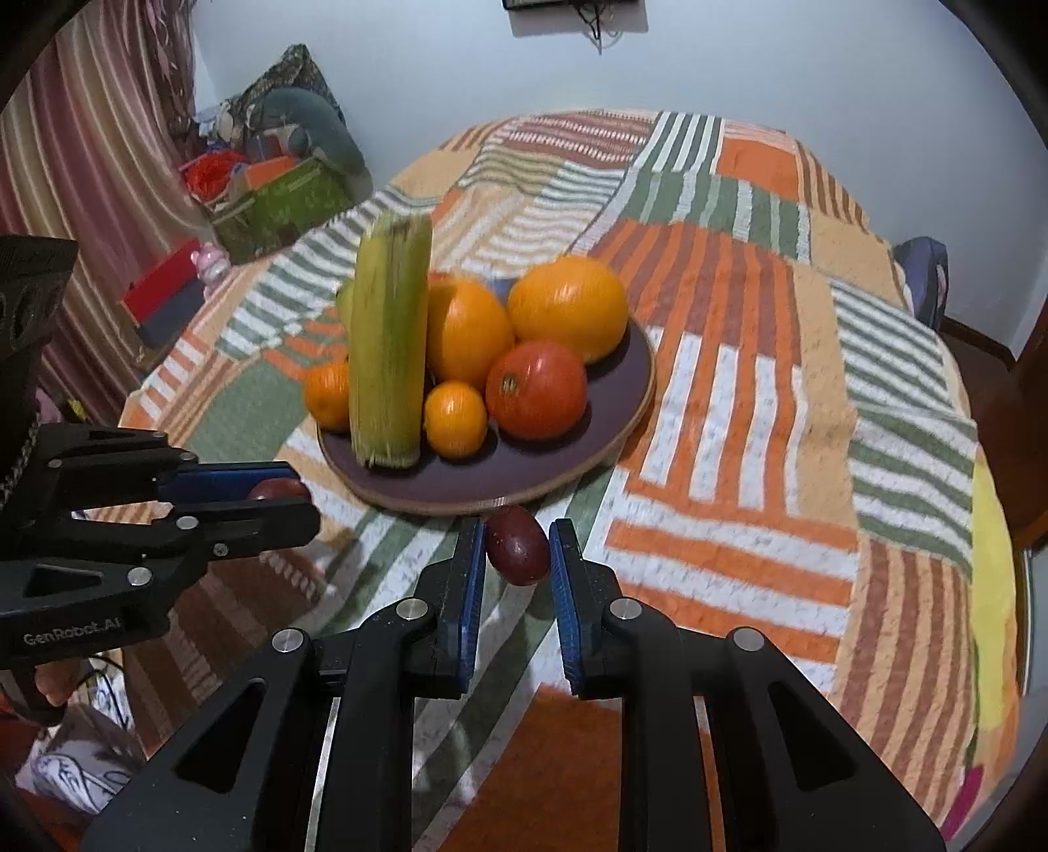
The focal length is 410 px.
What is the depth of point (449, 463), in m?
0.194
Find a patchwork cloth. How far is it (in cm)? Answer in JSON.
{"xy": [794, 492], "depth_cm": 15.4}
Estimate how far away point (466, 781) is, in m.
0.092
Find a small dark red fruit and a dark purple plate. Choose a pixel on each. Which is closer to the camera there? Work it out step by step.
Small dark red fruit: at (515, 539), depth ≈ 11.4 cm
Dark purple plate: at (507, 471), depth ≈ 17.9 cm
Depths: 11.4 < 17.9
Closer: small dark red fruit
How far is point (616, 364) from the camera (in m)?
0.214
